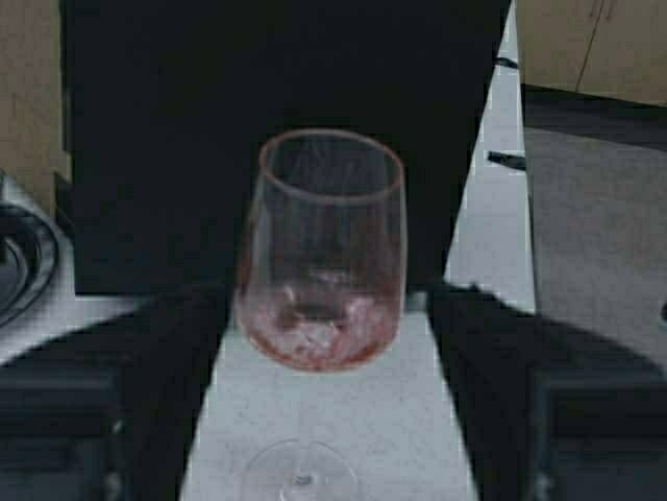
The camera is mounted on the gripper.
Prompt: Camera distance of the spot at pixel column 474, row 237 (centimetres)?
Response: I'd say 64.9 cm.

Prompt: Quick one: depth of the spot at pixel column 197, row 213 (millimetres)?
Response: 494 mm, roughly.

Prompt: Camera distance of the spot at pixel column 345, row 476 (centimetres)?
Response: About 41.7 cm.

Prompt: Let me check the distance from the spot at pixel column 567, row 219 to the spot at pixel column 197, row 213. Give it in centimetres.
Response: Around 208.5 cm, point to point.

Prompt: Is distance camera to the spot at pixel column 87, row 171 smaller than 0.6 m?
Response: Yes

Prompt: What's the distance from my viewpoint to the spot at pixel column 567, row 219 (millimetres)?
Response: I'd estimate 2375 mm.

